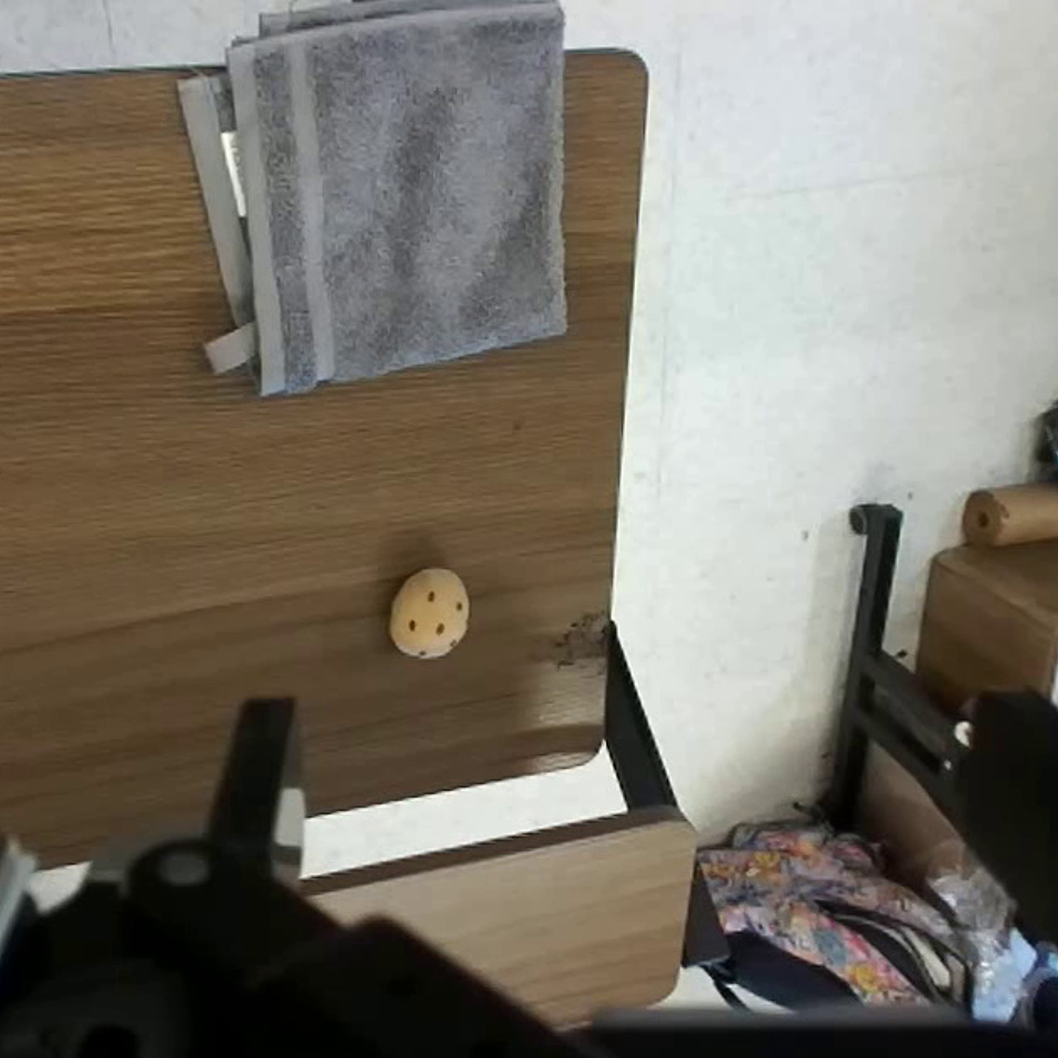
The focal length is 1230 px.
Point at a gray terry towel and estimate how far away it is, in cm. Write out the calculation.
Location: (398, 106)
Endpoints: (247, 207), (561, 187)
Apparent size = sqrt((561 - 247)^2 + (207 - 187)^2) = 315 px
Actual size: about 16.1 cm
Depth = focal length * actual size / apparent size = 1230 * 16.1 / 315 = 62.9 cm
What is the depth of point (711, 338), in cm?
138.8
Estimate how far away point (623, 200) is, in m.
0.66
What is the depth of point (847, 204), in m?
1.36
